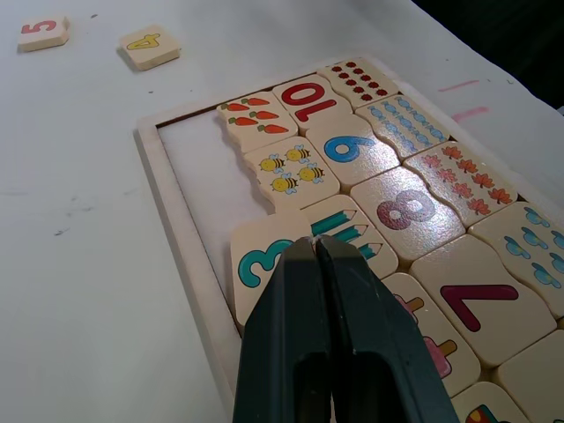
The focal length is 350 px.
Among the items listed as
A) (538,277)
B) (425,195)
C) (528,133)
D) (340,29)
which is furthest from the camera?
(340,29)

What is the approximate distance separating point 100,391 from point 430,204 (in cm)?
12.4

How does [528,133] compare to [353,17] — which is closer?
[528,133]

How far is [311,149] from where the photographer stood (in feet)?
0.482

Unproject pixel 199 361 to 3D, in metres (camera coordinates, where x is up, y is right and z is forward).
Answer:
(-0.045, -0.024, 0.103)

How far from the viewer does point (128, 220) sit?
0.136m

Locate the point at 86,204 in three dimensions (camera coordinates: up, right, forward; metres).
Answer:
(0.003, -0.080, 0.142)

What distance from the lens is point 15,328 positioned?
112mm

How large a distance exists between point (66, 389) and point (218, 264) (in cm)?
5.6

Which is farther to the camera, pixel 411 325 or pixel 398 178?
pixel 398 178

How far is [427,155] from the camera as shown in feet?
0.468

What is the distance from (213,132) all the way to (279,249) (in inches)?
2.89

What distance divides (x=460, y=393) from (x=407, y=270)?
1.46 inches

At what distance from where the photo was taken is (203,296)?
113mm

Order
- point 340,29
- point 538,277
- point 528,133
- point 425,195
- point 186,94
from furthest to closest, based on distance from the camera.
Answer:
1. point 340,29
2. point 186,94
3. point 528,133
4. point 425,195
5. point 538,277

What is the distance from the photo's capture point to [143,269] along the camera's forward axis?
4.82 inches

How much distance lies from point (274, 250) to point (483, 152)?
10.2cm

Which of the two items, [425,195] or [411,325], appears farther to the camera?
[425,195]

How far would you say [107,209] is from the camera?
0.140m

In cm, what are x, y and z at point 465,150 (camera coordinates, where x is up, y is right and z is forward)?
(2.6, 7.8, 14.5)

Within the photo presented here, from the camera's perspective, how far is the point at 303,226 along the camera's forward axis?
0.124m

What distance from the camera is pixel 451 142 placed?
148mm

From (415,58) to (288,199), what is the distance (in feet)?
0.416
